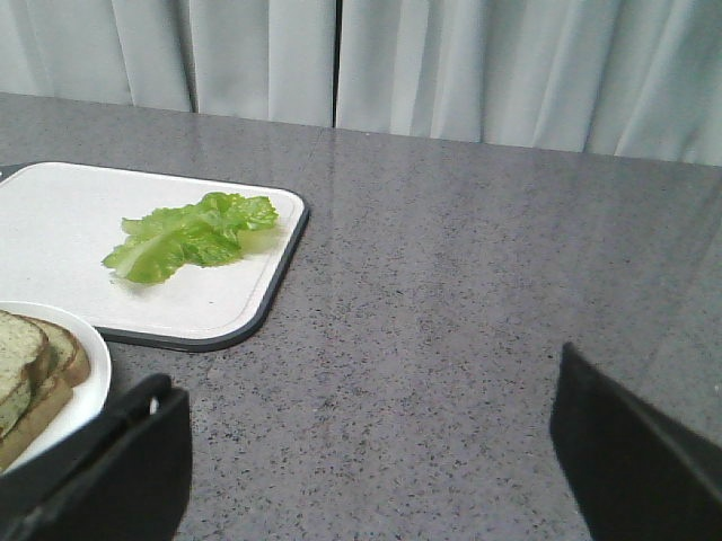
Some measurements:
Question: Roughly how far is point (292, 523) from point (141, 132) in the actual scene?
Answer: Roughly 22.4 in

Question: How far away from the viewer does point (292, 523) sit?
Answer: Roughly 11.4 in

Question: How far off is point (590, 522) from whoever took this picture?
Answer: Roughly 4.0 in

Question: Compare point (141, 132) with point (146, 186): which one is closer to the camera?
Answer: Point (146, 186)

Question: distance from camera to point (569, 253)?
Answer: Roughly 20.9 in

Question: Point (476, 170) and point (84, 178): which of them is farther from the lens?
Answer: Point (476, 170)

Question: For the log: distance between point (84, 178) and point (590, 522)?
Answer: Roughly 23.5 in

